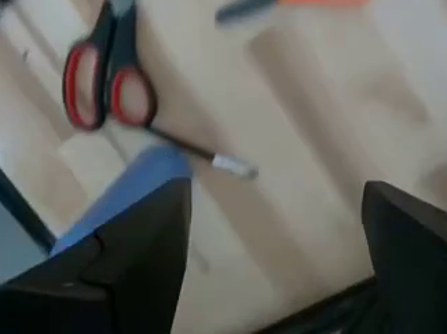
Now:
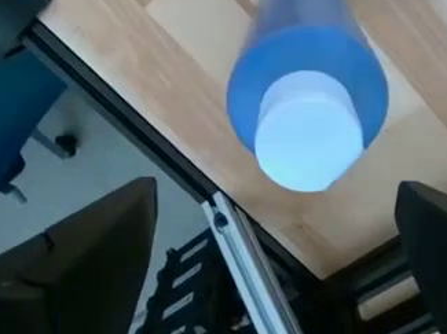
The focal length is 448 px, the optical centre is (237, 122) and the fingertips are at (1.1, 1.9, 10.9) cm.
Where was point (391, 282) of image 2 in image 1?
out of view
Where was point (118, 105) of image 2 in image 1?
[22, 206]
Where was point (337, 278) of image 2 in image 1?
out of view
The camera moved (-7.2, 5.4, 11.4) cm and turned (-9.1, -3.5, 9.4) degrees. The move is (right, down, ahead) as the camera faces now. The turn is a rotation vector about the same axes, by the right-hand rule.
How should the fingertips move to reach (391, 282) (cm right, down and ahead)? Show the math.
Match in image 1: out of view, so can't triangulate
Estimated depth ≈ 31.5 cm
Right of the camera ≈ 10.9 cm
Down from the camera ≈ 11.4 cm
Offset = (right, down, depth) − fingertips = (10.9, 11.4, 31.5) − (1.1, 1.9, 10.9) = (9.8, 9.5, 20.6) cm
Between the fingers? no
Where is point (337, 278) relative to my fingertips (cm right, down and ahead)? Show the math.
Match in image 1: out of view, so can't triangulate
Estimated depth ≈ 34.0 cm
Right of the camera = (x − centre x) × depth ÷ focal length = (337 − 237) × 34.0 ÷ 448 = 7.6 cm
Down from the camera = (y − centre y) × depth ÷ focal length = (278 − 122) × 34.0 ÷ 448 = 11.8 cm
Offset = (right, down, depth) − fingertips = (7.6, 11.8, 34.0) − (1.1, 1.9, 10.9) = (6.5, 9.9, 23.1) cm
Between the fingers? no
